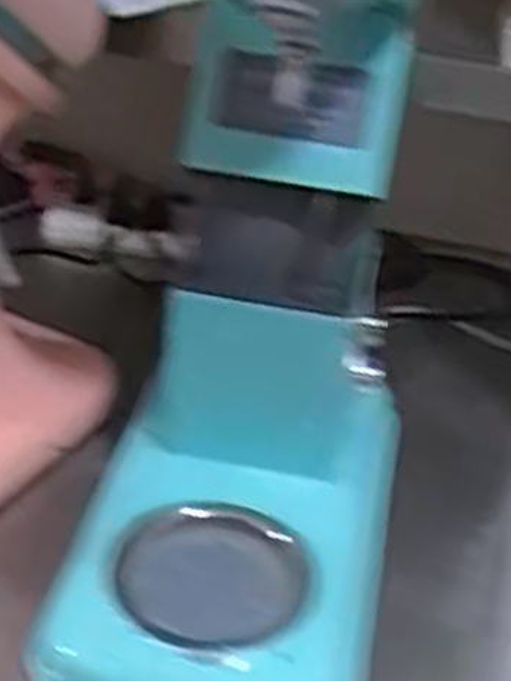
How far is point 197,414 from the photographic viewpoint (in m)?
0.876

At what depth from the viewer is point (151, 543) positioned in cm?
77.4

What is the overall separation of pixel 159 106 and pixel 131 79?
0.043 meters

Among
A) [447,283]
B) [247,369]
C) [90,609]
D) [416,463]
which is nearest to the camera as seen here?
[90,609]

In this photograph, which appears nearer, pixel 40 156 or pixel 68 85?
pixel 68 85

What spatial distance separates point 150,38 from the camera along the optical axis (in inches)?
43.12

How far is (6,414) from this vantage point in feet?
2.971

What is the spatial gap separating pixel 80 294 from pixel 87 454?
1.049ft

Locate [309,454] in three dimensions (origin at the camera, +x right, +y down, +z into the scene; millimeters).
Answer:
(41, 87, 856)

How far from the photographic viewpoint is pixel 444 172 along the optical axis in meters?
1.257

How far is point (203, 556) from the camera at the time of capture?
77.3 centimetres

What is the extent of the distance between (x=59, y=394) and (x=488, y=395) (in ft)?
1.313

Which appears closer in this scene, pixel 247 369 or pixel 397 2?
pixel 397 2

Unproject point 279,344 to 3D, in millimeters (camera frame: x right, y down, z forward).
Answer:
(18, 3, 816)

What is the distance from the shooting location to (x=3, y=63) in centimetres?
82.9

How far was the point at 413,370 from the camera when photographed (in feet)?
3.499

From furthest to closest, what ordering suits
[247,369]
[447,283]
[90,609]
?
[447,283], [247,369], [90,609]

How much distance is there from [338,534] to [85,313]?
50.0cm

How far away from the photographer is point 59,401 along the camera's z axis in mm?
943

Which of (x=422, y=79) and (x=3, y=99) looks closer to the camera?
(x=3, y=99)

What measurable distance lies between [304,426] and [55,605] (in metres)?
0.229

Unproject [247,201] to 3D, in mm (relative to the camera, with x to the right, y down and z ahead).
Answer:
(-6, -98, 817)

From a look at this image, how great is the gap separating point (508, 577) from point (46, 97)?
1.644 feet
